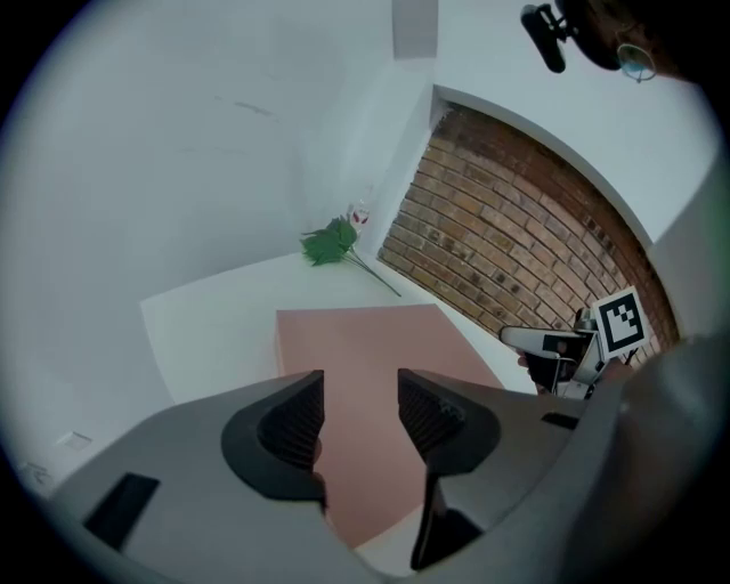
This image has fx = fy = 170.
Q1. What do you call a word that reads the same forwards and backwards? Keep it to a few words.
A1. A palindrome

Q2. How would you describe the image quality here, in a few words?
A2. Slightly soft, with dark fisheye edges

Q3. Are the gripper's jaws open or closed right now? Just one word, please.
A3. Open

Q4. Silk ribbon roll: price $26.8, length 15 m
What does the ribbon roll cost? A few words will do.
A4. $26.8

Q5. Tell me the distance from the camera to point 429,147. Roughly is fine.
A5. 22 in, roughly.

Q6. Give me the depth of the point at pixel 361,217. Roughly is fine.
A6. Depth: 19 in.

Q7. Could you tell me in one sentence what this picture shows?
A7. A fisheye view past a gripper's jaws shows a white surface with a pink box-like object and a green leafy sprig, next to a brick wall panel, with another device carrying a black-and-white square marker at the right.

